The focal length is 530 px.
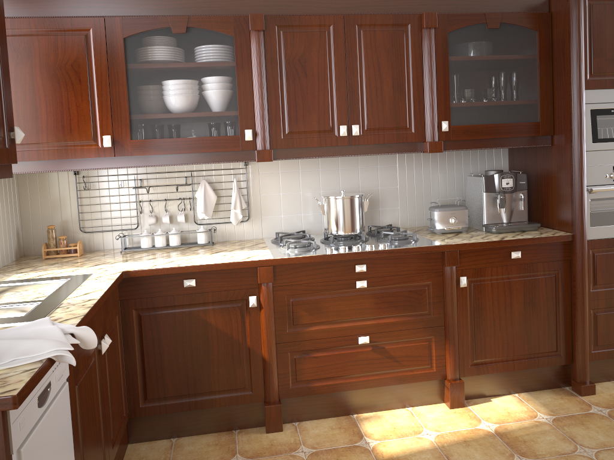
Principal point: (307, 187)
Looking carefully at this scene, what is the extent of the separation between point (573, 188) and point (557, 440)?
1.16 m

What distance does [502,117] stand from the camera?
272 cm

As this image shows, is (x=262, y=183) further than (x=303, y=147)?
Yes

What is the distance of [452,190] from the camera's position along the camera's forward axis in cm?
318

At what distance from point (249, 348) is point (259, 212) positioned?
815mm

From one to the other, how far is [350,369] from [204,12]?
5.98ft

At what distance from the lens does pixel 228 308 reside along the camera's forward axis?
243 centimetres

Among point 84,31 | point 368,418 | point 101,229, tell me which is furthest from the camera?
point 101,229

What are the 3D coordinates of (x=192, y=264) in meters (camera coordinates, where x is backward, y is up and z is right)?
(-2.37, -0.34, -0.51)

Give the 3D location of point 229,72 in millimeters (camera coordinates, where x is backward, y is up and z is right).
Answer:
(-2488, 540, -365)

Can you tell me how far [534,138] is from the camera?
277cm

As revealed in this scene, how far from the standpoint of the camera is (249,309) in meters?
2.44

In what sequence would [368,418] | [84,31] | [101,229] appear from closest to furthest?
[84,31] < [368,418] < [101,229]

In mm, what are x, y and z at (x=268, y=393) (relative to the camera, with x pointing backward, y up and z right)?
(-2460, -955, -179)

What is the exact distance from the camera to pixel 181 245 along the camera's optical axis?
2.81 metres

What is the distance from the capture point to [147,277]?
236cm

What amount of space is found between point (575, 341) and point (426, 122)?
134cm

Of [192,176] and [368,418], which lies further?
[192,176]

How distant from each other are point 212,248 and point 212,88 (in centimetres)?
83

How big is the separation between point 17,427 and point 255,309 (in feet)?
4.41

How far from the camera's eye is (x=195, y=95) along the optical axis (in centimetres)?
247

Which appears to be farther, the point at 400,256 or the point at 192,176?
the point at 192,176

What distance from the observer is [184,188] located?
2.93 m
